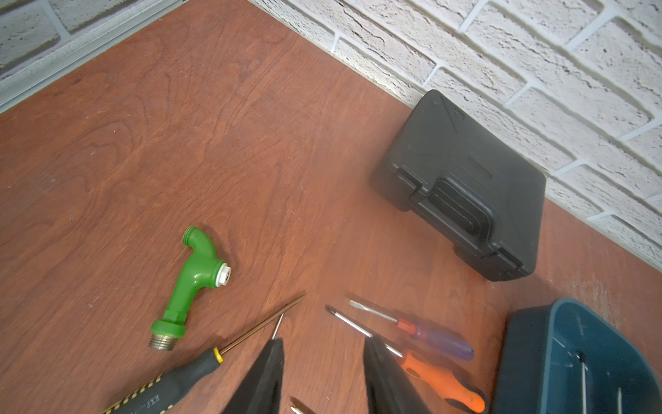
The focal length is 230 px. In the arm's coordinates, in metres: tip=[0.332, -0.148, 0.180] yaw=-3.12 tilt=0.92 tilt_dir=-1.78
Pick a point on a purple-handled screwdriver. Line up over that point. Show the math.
Purple-handled screwdriver: pixel (441, 340)
Going straight down, the gripper lands at: (279, 329)
Offset right in the picture: about 0.201 m
Offset up in the picture: about -0.012 m
Picture right, in the arm's axes = (cos(yaw), sin(yaw)) = (cos(-3.12), sin(-3.12)) = (-1.000, -0.022)
Picture up, in the arm's axes = (-sin(yaw), cos(yaw)) = (0.022, -1.000)
Move = offset right * picture right + offset up * picture up = 0.201 * (-1.000, -0.022) + (-0.012) * (0.022, -1.000) = (-0.201, 0.008) m
Target = tip + move = (0.332, -0.148) + (-0.201, 0.008) = (0.131, -0.140) m
Length of the move = sqrt((-0.201)^2 + 0.008^2) = 0.201 m
Lined up already (within 0.02 m)? 0.201 >= 0.02, so no
